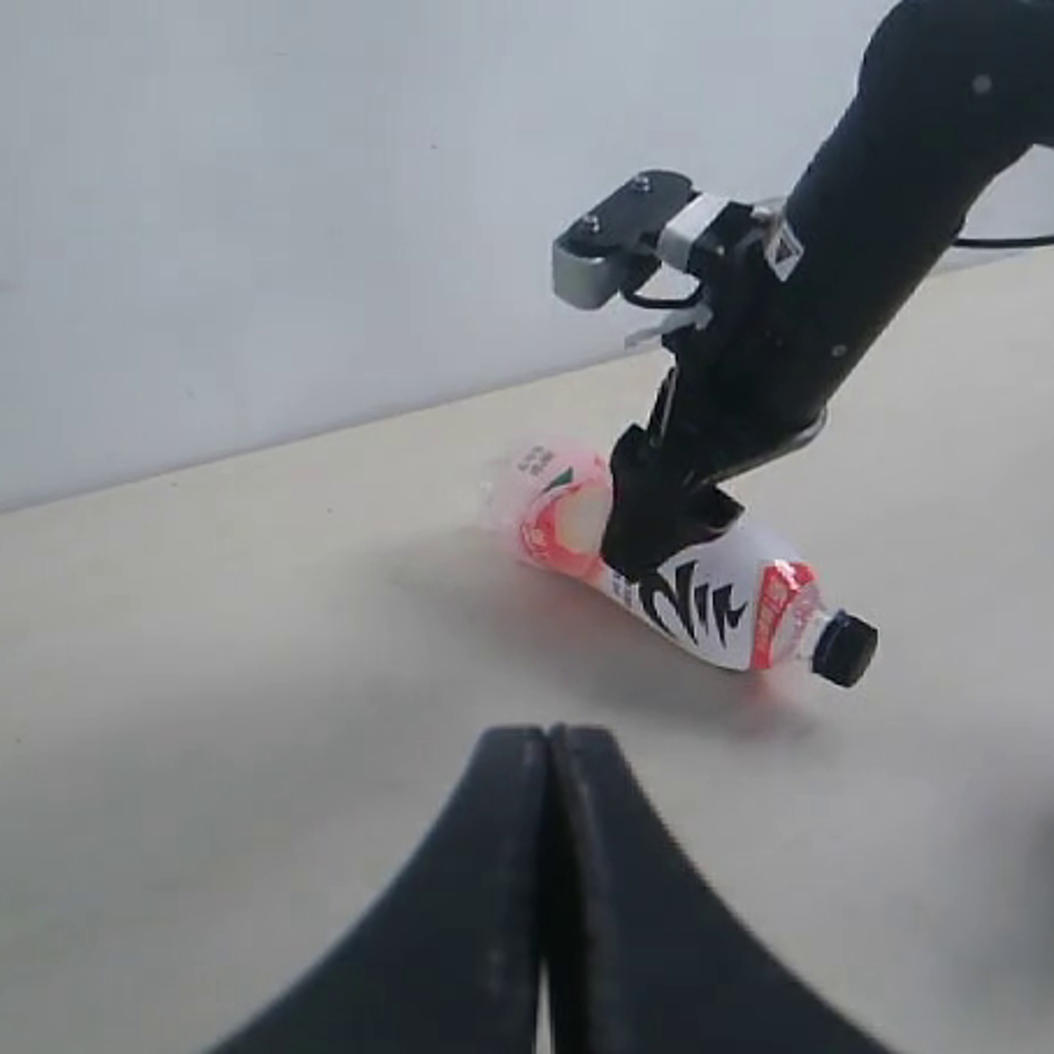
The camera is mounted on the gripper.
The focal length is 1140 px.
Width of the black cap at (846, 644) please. 2.4 cm
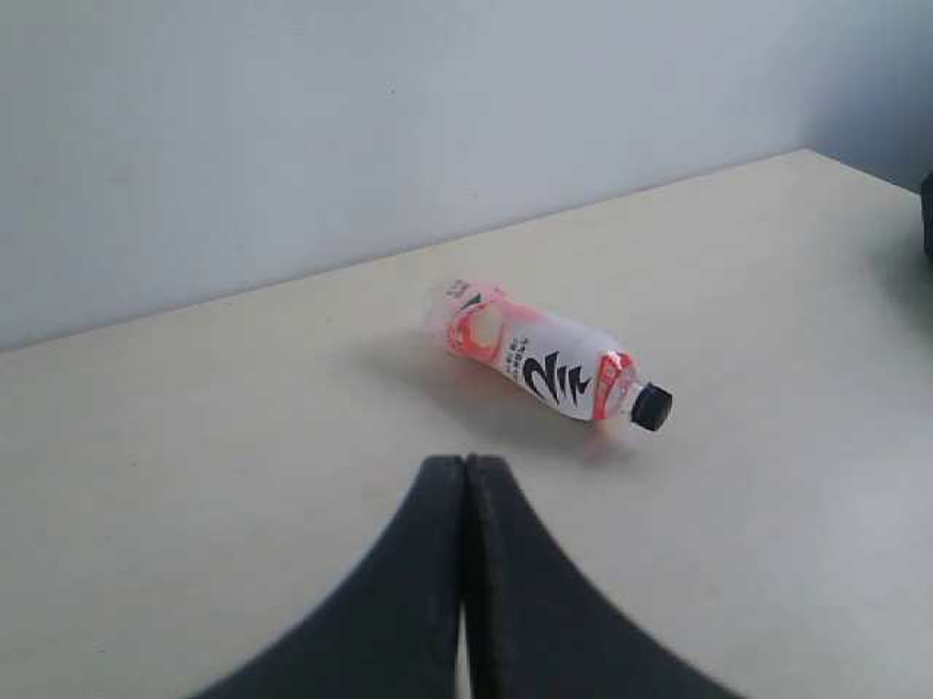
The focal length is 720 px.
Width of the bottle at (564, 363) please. 6.1 cm
